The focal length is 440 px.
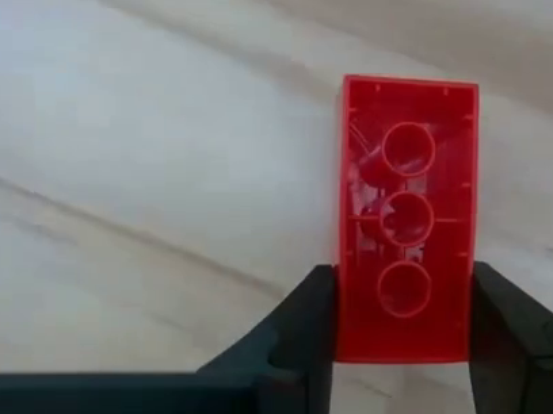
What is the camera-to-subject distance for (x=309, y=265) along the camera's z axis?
13.1 cm

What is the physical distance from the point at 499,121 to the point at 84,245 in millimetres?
132

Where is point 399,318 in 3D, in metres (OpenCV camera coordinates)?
(0.027, 0.025, 0.093)

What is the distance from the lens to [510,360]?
0.059 metres

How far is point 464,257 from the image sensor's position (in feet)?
0.302

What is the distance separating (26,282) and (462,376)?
12.6 cm

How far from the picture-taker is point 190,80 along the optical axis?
141 mm

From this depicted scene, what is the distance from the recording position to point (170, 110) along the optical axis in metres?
0.141

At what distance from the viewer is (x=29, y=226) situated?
143 mm

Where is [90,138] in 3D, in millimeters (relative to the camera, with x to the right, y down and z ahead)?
(-56, -21, 143)

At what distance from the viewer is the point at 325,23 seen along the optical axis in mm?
137

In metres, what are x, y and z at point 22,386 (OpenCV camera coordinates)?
(-0.020, 0.014, 0.038)

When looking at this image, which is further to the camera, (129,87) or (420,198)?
(129,87)

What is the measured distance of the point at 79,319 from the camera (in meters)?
0.139

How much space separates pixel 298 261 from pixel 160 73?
72mm

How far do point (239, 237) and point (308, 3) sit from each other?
77mm

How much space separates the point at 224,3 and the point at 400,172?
0.085 metres

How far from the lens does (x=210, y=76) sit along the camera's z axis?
0.140 meters

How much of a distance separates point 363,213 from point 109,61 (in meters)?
0.097

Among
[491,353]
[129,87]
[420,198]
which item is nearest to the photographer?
[491,353]

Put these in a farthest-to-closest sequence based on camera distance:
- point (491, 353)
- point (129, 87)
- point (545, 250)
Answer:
point (129, 87), point (545, 250), point (491, 353)

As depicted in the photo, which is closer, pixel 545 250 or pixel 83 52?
pixel 545 250

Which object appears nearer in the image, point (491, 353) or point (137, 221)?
point (491, 353)
